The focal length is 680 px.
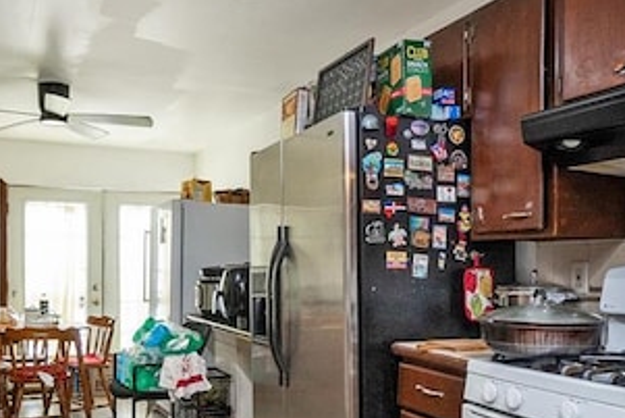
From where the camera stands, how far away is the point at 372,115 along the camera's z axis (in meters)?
2.56

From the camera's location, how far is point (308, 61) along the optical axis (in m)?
4.30

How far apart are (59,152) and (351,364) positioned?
514 cm

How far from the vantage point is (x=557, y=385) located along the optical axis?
1817 millimetres

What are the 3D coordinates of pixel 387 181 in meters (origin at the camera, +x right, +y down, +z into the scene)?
(0.27, -0.10, 2.57)

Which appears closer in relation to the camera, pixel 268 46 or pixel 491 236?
pixel 491 236

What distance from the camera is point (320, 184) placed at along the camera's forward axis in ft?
8.84

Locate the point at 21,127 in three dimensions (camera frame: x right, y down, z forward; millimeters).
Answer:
(-2634, -732, 5965)

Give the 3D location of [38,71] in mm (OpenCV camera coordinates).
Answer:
(-1795, -894, 4326)

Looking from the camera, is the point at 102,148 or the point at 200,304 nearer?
the point at 200,304

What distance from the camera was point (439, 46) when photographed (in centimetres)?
303

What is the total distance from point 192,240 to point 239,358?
1.10 meters

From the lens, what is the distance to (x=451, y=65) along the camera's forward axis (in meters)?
2.92

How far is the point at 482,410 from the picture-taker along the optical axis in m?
2.06

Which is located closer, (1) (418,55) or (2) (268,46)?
(1) (418,55)

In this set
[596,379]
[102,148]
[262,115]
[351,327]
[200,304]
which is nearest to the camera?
[596,379]

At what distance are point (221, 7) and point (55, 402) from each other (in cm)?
392

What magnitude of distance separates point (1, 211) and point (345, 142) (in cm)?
501

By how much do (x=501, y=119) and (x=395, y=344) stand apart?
0.92m

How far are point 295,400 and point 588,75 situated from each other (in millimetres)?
1657

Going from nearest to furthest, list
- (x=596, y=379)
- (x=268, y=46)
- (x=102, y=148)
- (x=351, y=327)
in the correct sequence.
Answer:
(x=596, y=379)
(x=351, y=327)
(x=268, y=46)
(x=102, y=148)

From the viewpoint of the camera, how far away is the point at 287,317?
292 centimetres

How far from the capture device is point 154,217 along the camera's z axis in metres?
5.99
